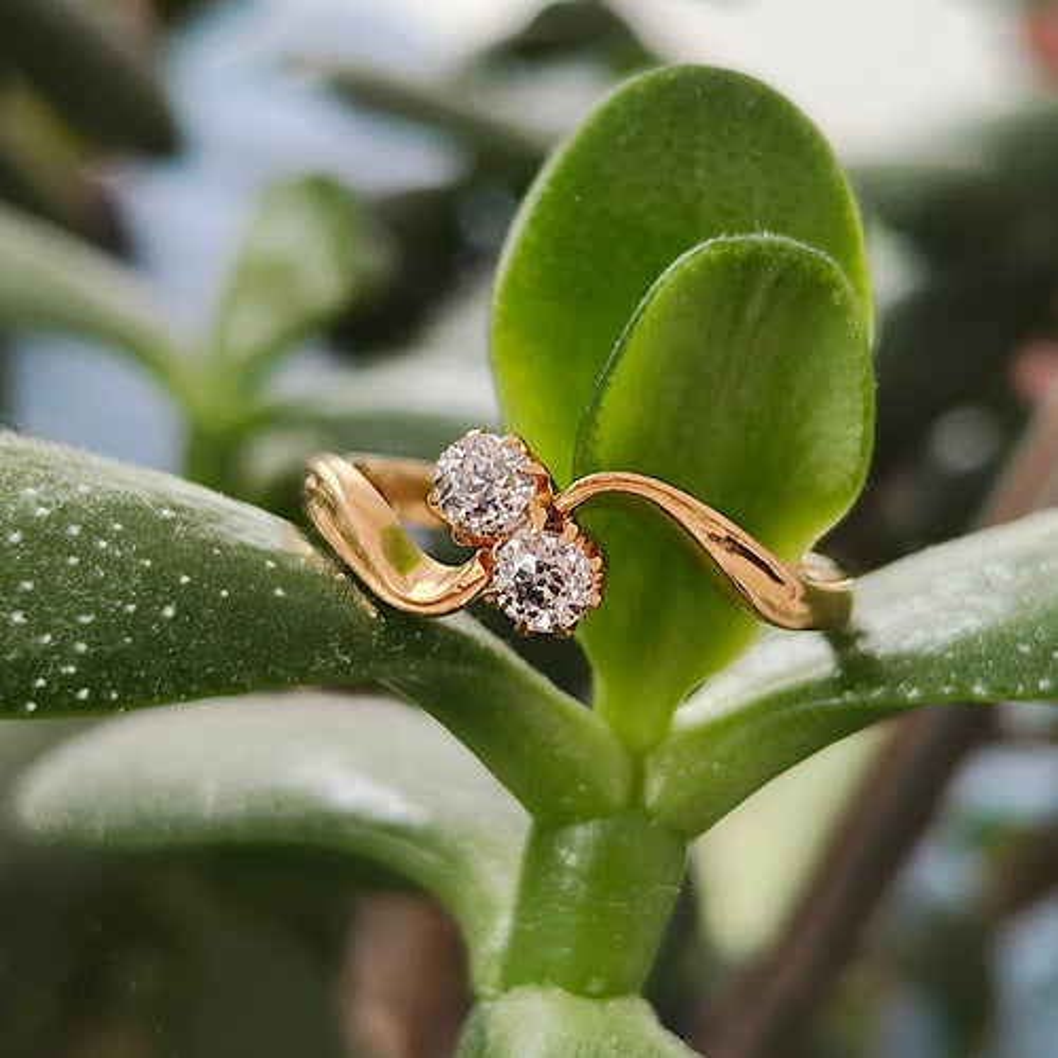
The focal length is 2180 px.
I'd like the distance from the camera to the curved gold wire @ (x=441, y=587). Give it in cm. 7.6 centimeters.
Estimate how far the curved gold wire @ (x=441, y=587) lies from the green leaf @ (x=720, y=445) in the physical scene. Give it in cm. 1.1 centimeters.
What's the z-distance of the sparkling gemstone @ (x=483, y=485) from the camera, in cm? 8.2 centimeters.
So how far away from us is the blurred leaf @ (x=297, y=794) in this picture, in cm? 8.8 centimeters.
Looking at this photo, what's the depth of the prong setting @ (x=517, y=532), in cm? 8.2 centimeters.
